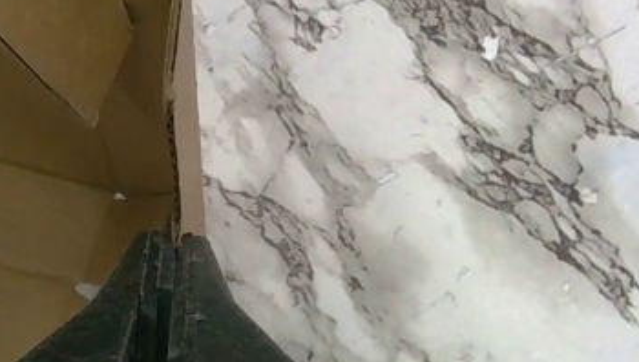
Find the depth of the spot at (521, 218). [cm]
24.5

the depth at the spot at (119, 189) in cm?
22.1

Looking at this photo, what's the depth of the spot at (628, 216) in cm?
24.8

